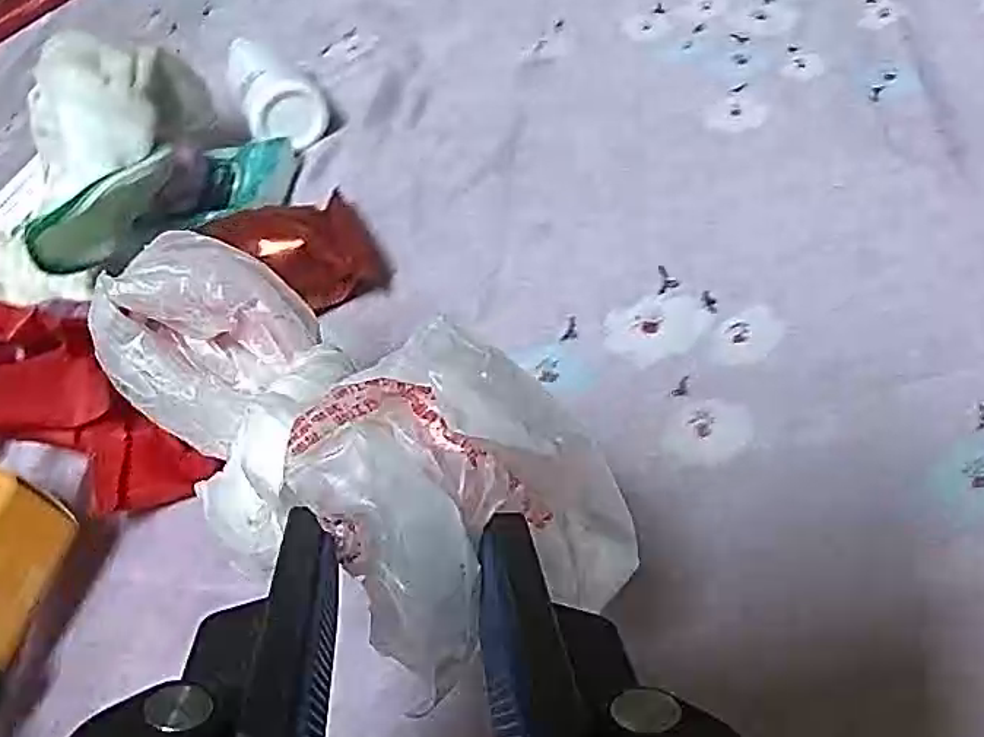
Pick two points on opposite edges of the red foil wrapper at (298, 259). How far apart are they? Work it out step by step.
Physical size ≈ 3.4 cm
Edge pixels: (274, 208), (322, 311)
Apparent size = √((322 - 274)² + (311 - 208)²) = 114 px
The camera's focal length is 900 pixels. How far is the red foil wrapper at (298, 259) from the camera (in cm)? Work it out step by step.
Depth = focal length · physical size / apparent size = 900 · 3.4 / 114 = 26.8 cm
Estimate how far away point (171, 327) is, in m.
0.149
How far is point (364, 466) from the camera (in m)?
0.113
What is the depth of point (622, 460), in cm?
19.5
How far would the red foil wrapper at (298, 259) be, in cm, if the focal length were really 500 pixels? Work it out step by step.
Depth = focal length · physical size / apparent size = 500 · 3.4 / 114 = 14.9 cm
